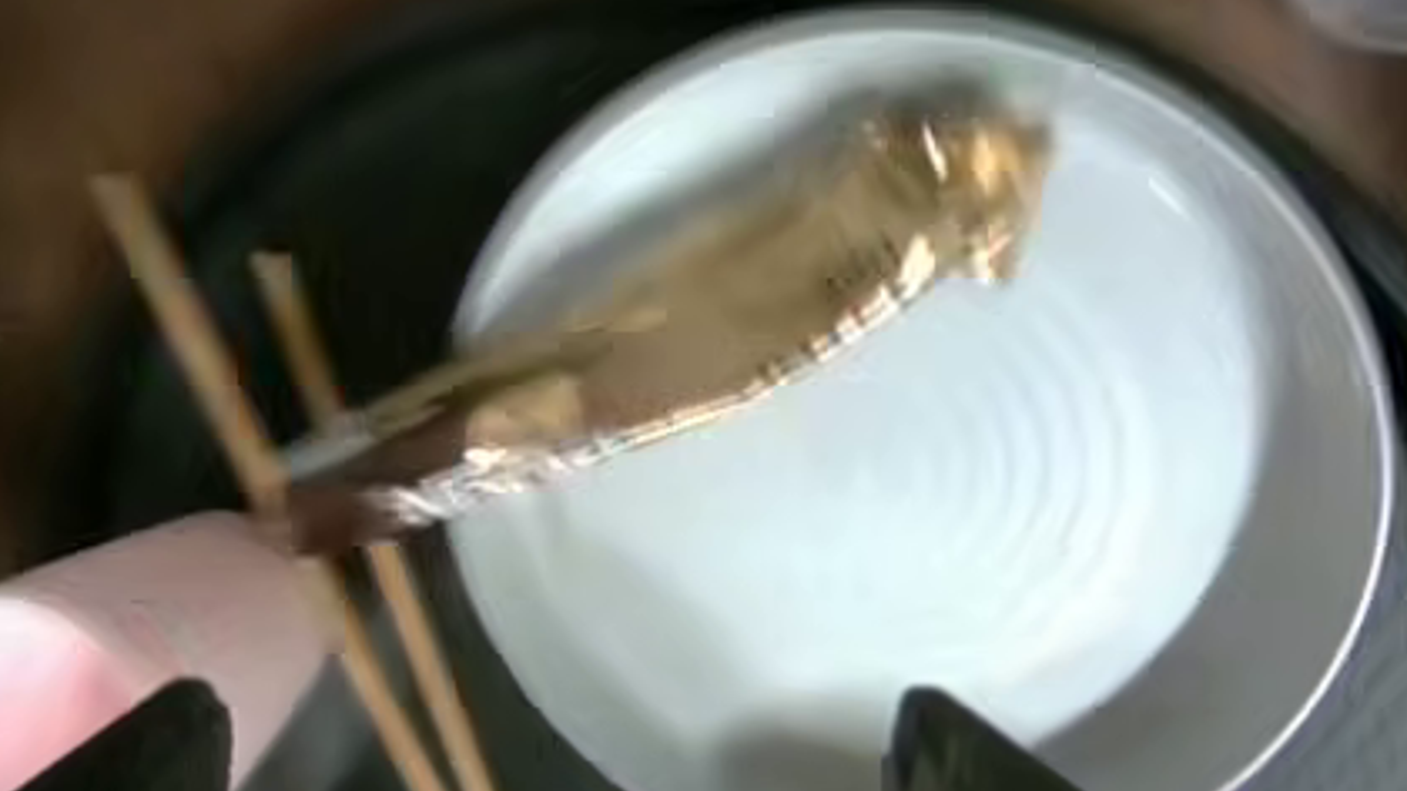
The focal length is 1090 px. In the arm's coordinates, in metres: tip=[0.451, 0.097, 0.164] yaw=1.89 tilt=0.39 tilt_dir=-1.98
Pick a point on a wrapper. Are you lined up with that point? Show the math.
Wrapper: pixel (728, 313)
Going straight down, the gripper lands at: (756, 394)
Error right in the picture ≈ -0.007 m
Error up in the picture ≈ 0.016 m
Picture right, in the arm's axes = (cos(yaw), sin(yaw)) = (cos(1.89), sin(1.89)) = (-0.314, 0.949)
Picture up, in the arm's axes = (-sin(yaw), cos(yaw)) = (-0.949, -0.314)
Move = error right × picture right + error up × picture up = -0.007 × (-0.314, 0.949) + 0.016 × (-0.949, -0.314) = (-0.013, -0.012) m
Goal = tip + move = (0.451, 0.097) + (-0.013, -0.012) = (0.438, 0.085) m
Distance to move = √((-0.013)² + (-0.012)²) = 0.018 m
Lined up (within 0.02 m)? 0.018 < 0.02, so yes
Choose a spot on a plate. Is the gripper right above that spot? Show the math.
Plate: pixel (963, 551)
Going straight down, the gripper lands at: (756, 394)
Error right in the picture ≈ 0.045 m
Error up in the picture ≈ -0.038 m
Picture right, in the arm's axes = (cos(yaw), sin(yaw)) = (cos(1.89), sin(1.89)) = (-0.314, 0.949)
Picture up, in the arm's axes = (-sin(yaw), cos(yaw)) = (-0.949, -0.314)
Move = error right × picture right + error up × picture up = 0.045 × (-0.314, 0.949) + (-0.038) × (-0.949, -0.314) = (0.022, 0.055) m
Goal = tip + move = (0.451, 0.097) + (0.022, 0.055) = (0.473, 0.152) m
Distance to move = √(0.022² + 0.055²) = 0.059 m
Lined up (within 0.02 m)? 0.059 ≥ 0.02, so no
